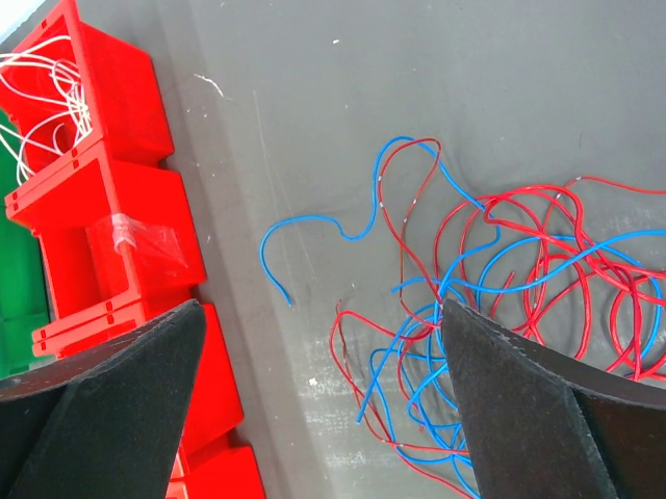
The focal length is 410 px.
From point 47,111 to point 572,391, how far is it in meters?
0.503

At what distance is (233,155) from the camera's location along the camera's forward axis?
13.30 inches

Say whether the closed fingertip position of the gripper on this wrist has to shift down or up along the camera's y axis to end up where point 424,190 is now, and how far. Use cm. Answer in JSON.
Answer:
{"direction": "up", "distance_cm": 6.1}

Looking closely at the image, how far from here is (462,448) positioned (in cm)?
25.8

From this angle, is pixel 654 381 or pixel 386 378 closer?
pixel 654 381

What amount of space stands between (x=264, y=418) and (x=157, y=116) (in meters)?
0.277

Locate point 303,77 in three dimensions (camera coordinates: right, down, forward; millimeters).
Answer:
(-22, -133, 307)

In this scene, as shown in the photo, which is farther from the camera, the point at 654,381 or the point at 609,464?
the point at 654,381

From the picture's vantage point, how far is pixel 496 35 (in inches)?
9.69

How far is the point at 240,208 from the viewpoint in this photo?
0.335m

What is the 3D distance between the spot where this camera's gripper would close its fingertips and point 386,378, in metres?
0.154

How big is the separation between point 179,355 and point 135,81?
31.8 centimetres

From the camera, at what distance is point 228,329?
0.343 m

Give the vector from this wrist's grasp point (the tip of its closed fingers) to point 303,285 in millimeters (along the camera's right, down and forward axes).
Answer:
(-19, 4, 161)

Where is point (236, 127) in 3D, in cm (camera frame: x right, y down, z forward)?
(-7.9, -10.4, 33.6)

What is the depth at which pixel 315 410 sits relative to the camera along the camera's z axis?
307 mm

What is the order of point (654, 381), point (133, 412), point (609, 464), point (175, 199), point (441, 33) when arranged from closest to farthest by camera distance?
point (609, 464)
point (133, 412)
point (654, 381)
point (441, 33)
point (175, 199)

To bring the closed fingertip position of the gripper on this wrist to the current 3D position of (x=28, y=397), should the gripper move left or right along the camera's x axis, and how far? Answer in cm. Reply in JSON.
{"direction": "left", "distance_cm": 4.4}

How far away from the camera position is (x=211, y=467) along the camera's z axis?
29.4cm

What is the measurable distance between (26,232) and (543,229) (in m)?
0.516

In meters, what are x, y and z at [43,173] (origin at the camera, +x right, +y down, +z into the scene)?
(-0.235, -0.065, 0.327)

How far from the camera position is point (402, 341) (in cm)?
27.2

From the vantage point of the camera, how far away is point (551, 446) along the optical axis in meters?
0.076

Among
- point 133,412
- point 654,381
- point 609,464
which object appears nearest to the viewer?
point 609,464

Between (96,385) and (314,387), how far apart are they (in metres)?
0.243

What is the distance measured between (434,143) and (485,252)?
7.7 cm
